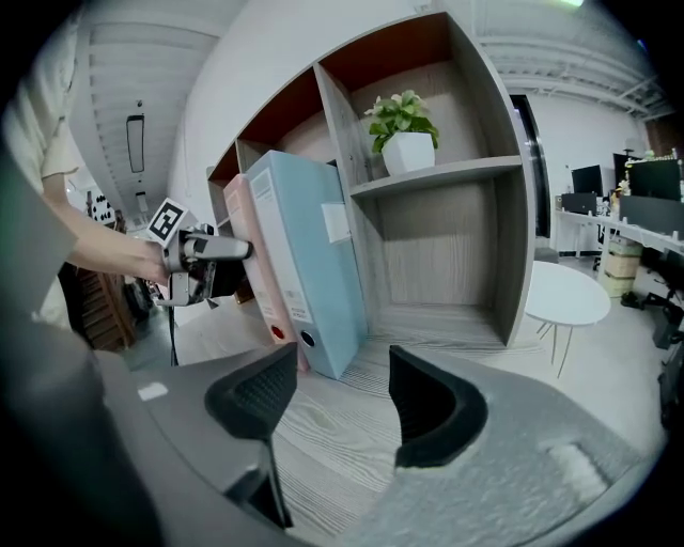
How much further from the camera does the point at (409,317) appear to be than the point at (268,176)?
a: 0.751 m b: 0.088 m c: 0.368 m d: 0.180 m
Answer: d
Range to the point at (384,283)?
a: 0.366 m b: 1.391 m c: 0.714 m
Answer: a
Does the point at (306,200) lie beyond 0.1 m of the camera?
a: Yes b: No
Answer: a
